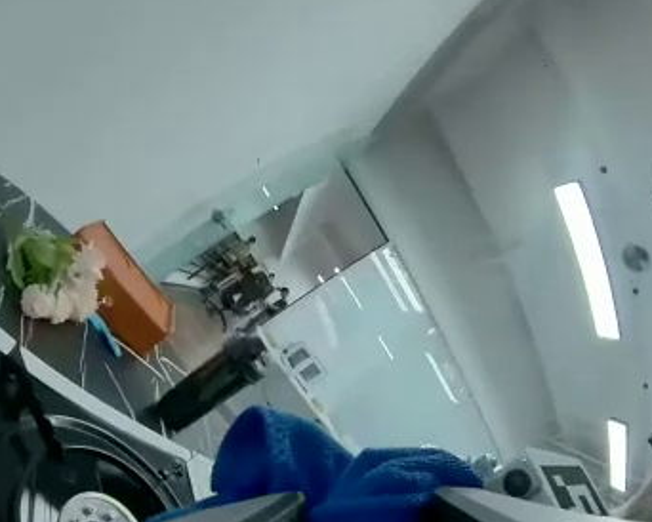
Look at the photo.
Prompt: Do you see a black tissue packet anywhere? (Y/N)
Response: N

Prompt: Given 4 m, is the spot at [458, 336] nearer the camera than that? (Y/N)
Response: Y

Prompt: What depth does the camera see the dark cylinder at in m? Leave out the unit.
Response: 0.43

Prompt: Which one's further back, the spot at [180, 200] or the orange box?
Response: spot at [180, 200]

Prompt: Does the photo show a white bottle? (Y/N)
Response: N

